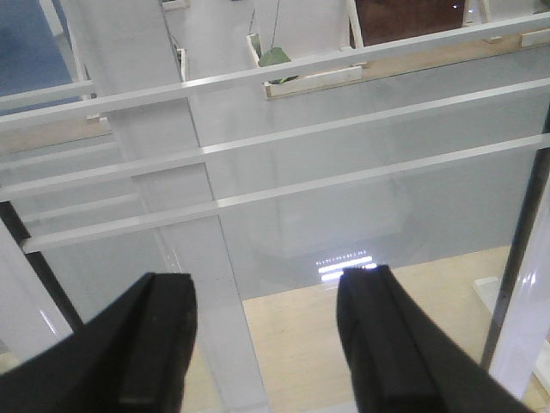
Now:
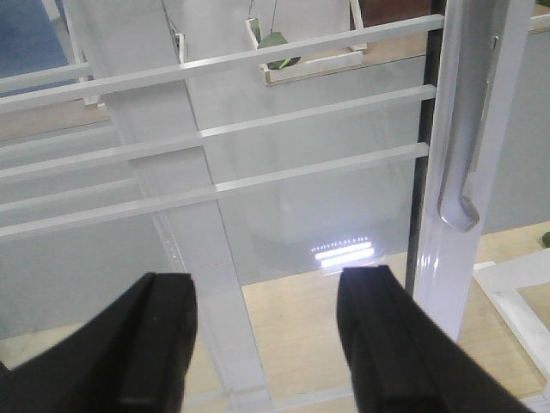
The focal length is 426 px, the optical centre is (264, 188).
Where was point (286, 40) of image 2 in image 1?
[286, 56]
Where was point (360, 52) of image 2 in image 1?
[360, 66]
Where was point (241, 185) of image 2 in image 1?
[242, 200]
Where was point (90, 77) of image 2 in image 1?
[93, 95]
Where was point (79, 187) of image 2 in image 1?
[80, 202]
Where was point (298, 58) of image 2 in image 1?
[298, 76]
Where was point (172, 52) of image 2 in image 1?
[174, 70]
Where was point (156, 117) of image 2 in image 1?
[158, 133]
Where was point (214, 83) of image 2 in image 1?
[216, 99]
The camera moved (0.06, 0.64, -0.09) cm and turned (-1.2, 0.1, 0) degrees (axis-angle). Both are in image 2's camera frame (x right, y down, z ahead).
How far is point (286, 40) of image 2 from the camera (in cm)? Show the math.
In image 1: (286, 56)
Lens distortion: small
With the camera's turn undone = (286, 56) rotated by (1.2, -0.1, 0) degrees = (285, 46)
Shift in y = 46 - 40 = 6 px, too small to triangulate
Depth ≈ 35.5 cm
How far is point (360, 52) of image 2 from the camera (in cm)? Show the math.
In image 1: (360, 66)
Lens distortion: small
With the camera's turn undone = (360, 66) rotated by (1.2, -0.1, 0) degrees = (360, 56)
Shift in y = 56 - 52 = 4 px, too small to triangulate
Depth ≈ 36.9 cm
